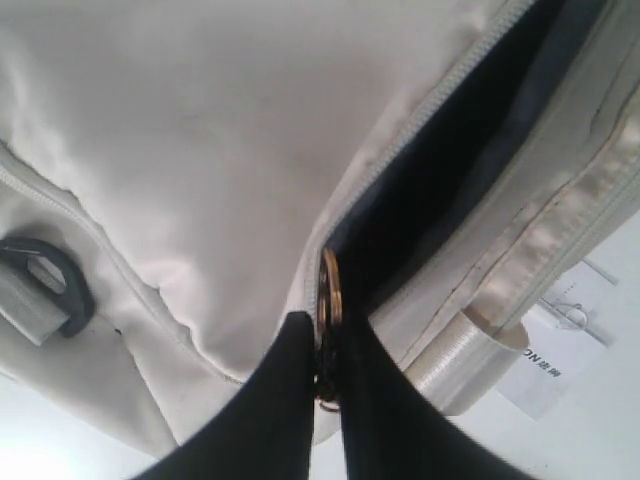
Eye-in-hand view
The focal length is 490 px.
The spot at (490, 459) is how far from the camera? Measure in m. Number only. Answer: 0.063
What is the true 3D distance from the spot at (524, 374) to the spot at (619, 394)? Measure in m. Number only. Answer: 0.060
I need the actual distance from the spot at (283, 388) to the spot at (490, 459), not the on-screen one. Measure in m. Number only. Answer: 0.034
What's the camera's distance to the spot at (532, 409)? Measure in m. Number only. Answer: 0.342
